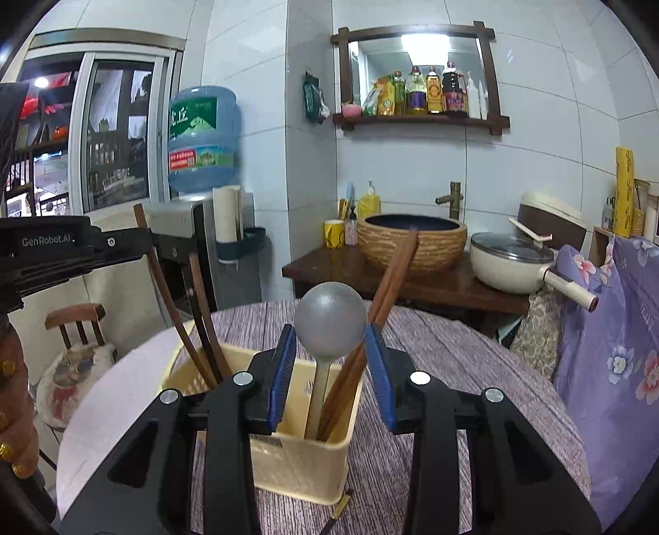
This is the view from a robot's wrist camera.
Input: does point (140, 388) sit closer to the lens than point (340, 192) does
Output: yes
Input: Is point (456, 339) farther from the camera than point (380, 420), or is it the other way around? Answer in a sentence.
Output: Seen from the camera, of point (456, 339) and point (380, 420) the further one is point (456, 339).
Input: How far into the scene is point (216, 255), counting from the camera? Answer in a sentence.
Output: The z-distance from the camera to point (216, 255) is 76.9 centimeters.
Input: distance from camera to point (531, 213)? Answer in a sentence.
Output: In camera coordinates, point (531, 213) has a depth of 65.2 centimeters.
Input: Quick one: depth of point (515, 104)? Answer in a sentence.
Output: The range from the camera to point (515, 104) is 67.9 centimeters.
